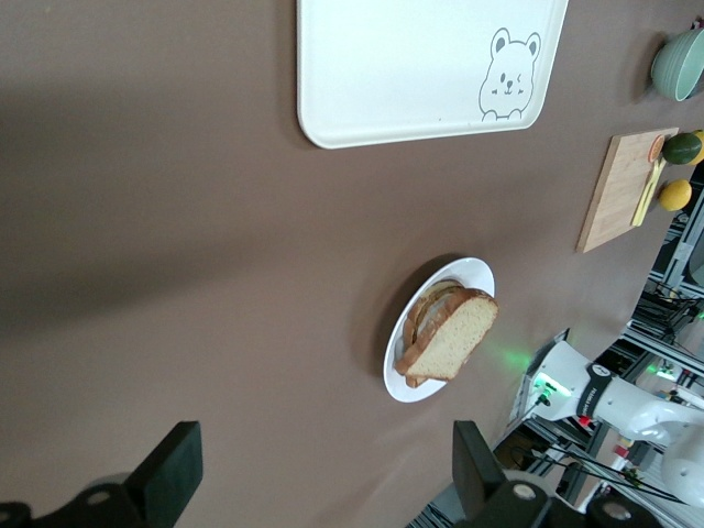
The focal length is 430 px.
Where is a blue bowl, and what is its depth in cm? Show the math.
Location: (678, 65)
Opposite edges: (677, 35), (677, 100)
Size in the image = 100 - 35 = 65 px
Real size ≈ 10.9 cm
Distance from the camera = focal length * real size / size in the image = 430 * 10.9 / 65 = 72.1 cm
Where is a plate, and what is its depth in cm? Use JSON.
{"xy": [470, 272], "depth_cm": 59.1}
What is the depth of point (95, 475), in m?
0.363
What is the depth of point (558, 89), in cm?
60.0
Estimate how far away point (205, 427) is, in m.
0.422
